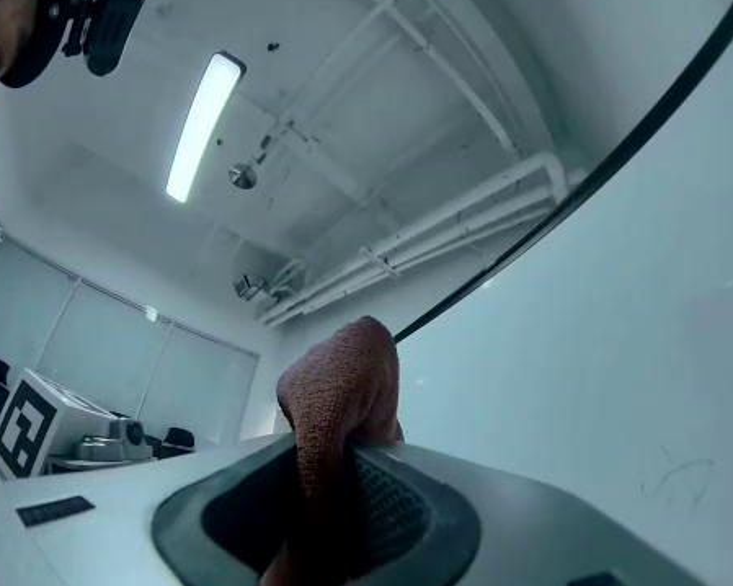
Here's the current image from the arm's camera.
Quick one: depth of the cloth at (327, 403) in meters? The z-distance from the camera to the cloth at (327, 403) is 0.09 meters.
If you measured straight from the cloth at (327, 403) to the spot at (281, 195) with a ruler, what would you get in meters? Straight-line distance, the cloth at (327, 403) to the spot at (281, 195): 2.77 meters.
Which has the lower depth value, the spot at (235, 284) or the spot at (381, 165)? Looking at the spot at (235, 284) and the spot at (381, 165), what sits nearer the lens is the spot at (381, 165).
Depth reading at the spot at (410, 276) in meters? The estimated depth of the spot at (410, 276) from the camera is 2.15 meters.
Is the spot at (281, 195) at a shallower depth than the spot at (265, 268)? Write 1 for yes and 0 for no. 1
